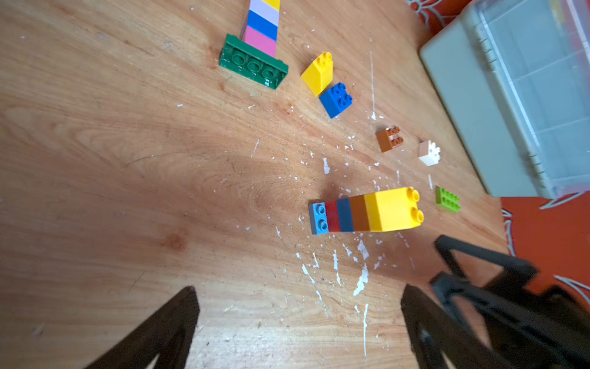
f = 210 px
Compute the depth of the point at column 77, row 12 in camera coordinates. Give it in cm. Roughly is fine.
Approximately 16 cm.
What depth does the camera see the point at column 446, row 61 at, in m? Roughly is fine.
Approximately 0.43 m.
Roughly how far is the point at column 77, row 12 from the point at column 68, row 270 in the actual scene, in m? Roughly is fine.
Approximately 0.17 m.
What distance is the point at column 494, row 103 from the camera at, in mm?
Approximately 411 mm.
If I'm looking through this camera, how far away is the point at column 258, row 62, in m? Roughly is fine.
Approximately 0.21 m.
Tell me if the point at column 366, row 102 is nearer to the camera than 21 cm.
Nope.
